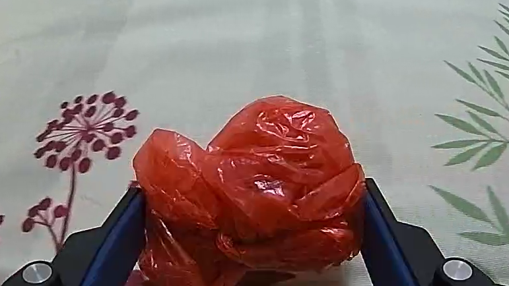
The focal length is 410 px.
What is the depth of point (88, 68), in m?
0.230
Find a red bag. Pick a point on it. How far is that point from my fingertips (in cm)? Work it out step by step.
Where the fingertips would meet: pixel (246, 196), depth ≈ 13.1 cm
Red bag: pixel (254, 194), depth ≈ 9.5 cm
Ahead = object depth - fingertip depth = 9.5 - 13.1 = -3.6 cm
Right of the fingertips ≈ 0.2 cm
Down from the fingertips ≈ -1.0 cm
Total distance = √(ahead² + right² + down²) = √((-3.6)² + 0.2² + (-1.0)²) = 3.7 cm
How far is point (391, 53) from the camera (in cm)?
20.8
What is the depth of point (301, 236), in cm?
9.4
